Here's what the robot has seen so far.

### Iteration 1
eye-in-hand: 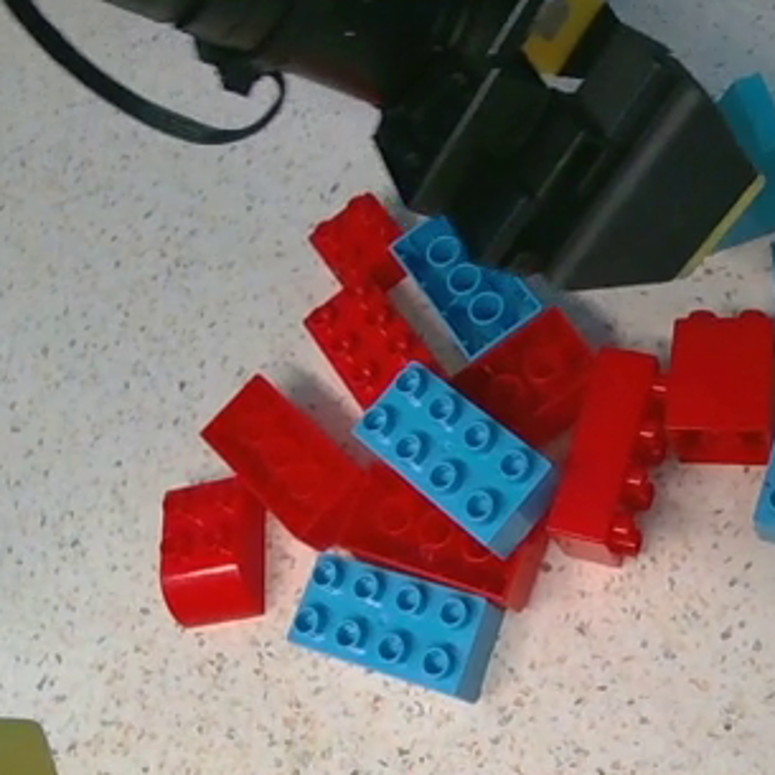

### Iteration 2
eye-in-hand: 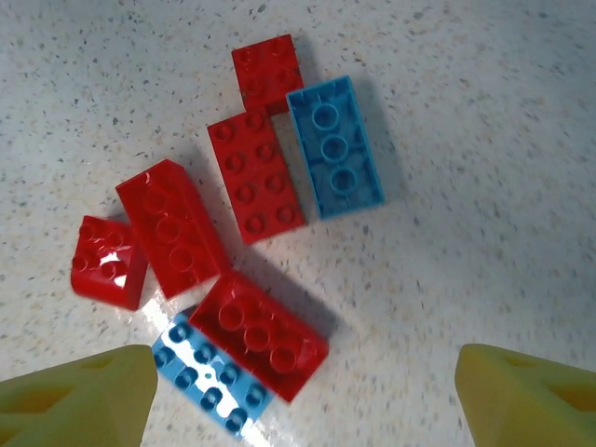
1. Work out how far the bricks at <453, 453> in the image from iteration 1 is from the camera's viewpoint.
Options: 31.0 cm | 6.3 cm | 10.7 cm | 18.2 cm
31.0 cm

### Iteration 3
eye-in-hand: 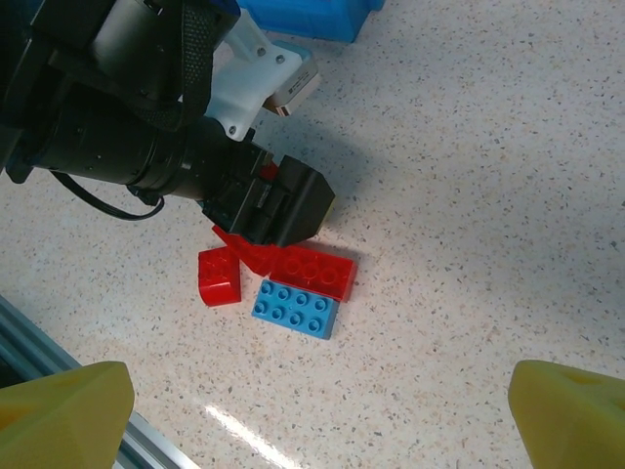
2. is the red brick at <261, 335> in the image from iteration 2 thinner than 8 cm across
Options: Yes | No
Yes
